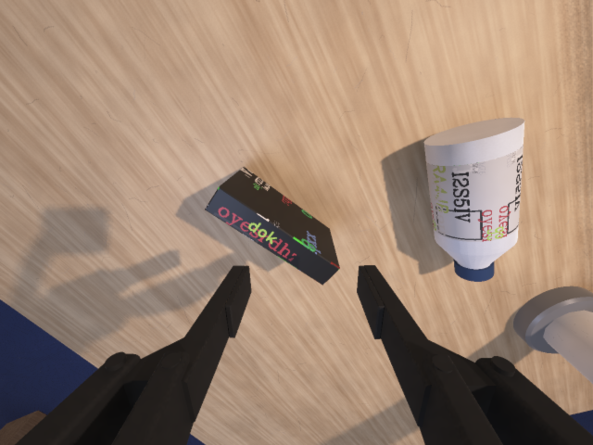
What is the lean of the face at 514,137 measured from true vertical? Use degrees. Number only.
69
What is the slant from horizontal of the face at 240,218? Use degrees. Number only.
0
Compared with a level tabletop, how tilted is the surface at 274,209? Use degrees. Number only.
90
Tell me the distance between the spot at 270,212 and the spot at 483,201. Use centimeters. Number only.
15
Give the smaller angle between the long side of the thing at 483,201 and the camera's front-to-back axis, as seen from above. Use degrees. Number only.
22
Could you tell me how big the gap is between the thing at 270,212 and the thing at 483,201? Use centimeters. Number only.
9
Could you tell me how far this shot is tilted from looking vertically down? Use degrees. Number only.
24
